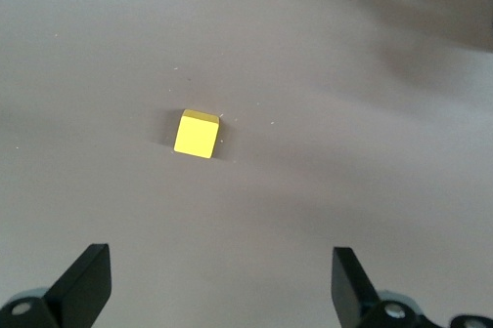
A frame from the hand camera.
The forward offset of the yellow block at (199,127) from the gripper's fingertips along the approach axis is 331 millimetres.
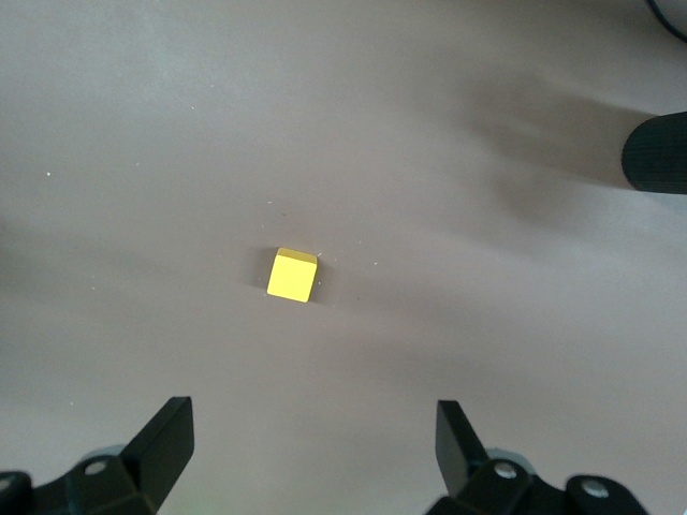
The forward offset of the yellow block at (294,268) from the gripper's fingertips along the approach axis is 327 millimetres.
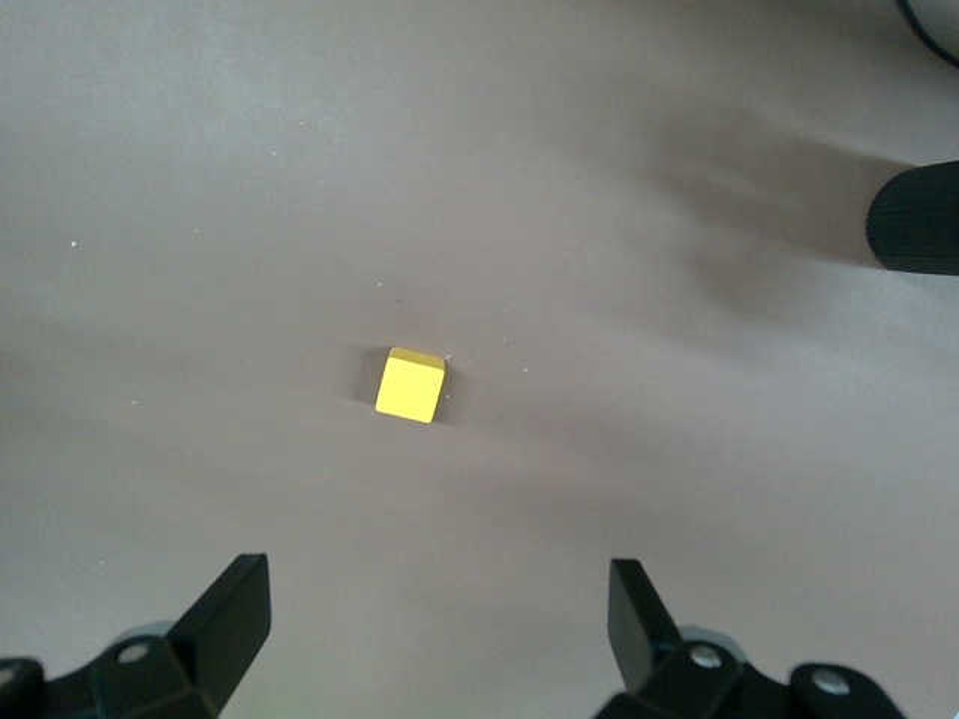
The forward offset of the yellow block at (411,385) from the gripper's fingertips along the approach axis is 331 millimetres.
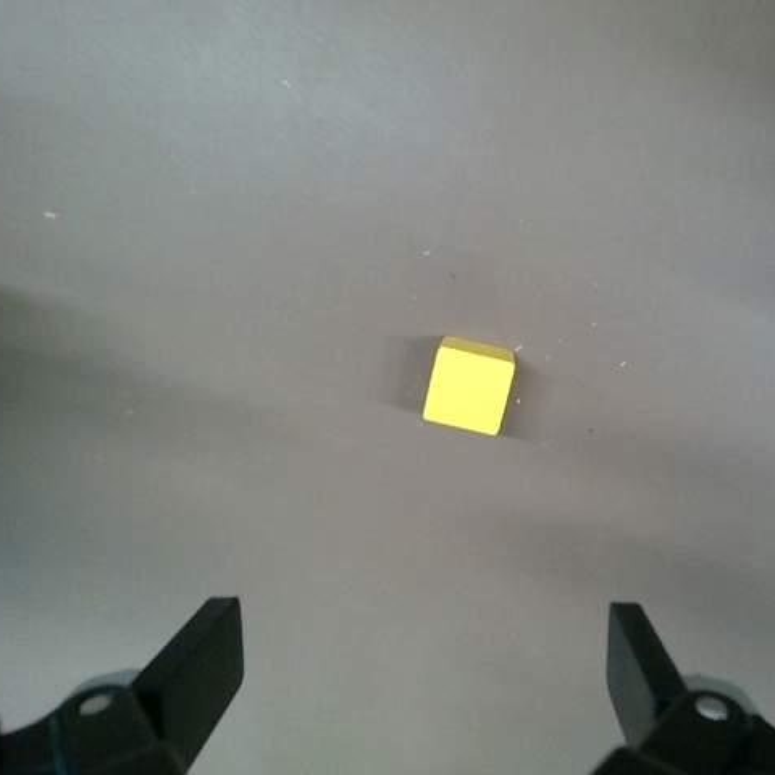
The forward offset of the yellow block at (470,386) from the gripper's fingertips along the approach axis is 237 millimetres.
